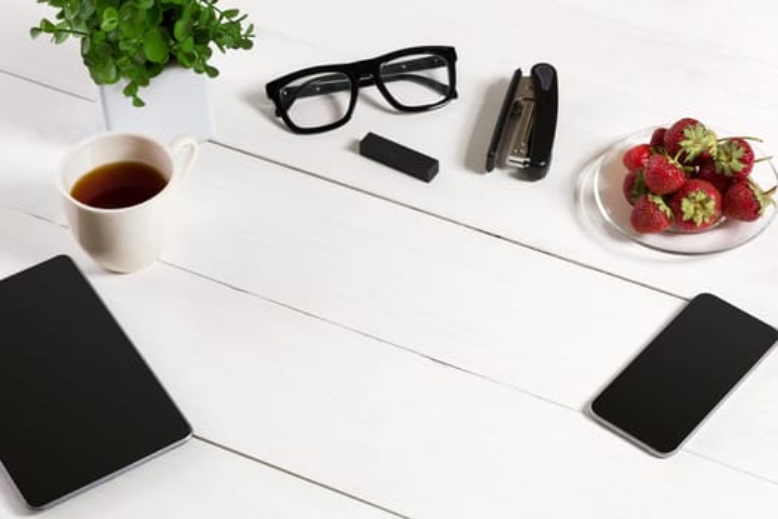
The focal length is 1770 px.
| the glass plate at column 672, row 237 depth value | 1.3m |
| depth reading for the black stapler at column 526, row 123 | 1.3m |
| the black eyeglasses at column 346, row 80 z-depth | 1.3m |
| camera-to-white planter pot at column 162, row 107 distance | 1.3m |
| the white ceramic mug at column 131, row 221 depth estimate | 1.2m |
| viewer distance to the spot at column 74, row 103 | 1.3m |
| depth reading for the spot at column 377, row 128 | 1.3m |
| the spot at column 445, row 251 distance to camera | 1.3m |
